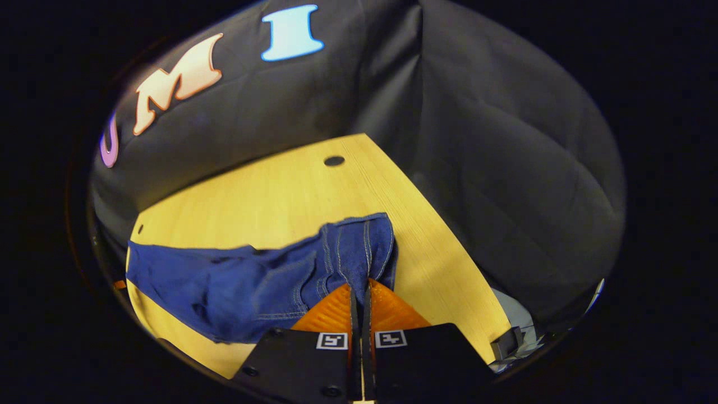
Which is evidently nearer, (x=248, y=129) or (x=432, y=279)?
(x=432, y=279)

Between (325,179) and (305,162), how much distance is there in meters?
0.107

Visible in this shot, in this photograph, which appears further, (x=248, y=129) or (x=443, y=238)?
(x=248, y=129)

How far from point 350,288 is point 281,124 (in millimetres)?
494

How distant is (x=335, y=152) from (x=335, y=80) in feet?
0.811

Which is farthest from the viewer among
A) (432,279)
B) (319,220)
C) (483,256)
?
(483,256)

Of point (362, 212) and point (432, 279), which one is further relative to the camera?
point (362, 212)

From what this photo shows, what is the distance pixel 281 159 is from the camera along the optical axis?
48.0cm

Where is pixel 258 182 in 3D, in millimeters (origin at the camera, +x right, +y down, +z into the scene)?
(-259, -70, 412)

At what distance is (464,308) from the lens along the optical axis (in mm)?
187

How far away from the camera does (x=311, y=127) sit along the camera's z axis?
0.474 metres

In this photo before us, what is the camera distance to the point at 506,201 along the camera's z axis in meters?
0.375

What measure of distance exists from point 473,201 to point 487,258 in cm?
23.7

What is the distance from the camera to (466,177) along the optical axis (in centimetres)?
49.7

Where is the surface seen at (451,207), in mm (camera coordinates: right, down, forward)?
(344, 6, 612)

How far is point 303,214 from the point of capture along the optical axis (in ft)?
1.090

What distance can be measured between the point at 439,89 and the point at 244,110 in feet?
1.878

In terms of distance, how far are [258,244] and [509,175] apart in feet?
1.968

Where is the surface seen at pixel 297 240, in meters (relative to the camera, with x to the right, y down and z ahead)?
(-0.107, 0.066, 0.293)

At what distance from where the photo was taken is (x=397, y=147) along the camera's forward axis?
641 mm

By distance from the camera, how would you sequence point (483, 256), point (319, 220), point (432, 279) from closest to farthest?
point (432, 279)
point (319, 220)
point (483, 256)

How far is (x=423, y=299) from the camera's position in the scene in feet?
0.686

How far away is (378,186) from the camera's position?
371 mm
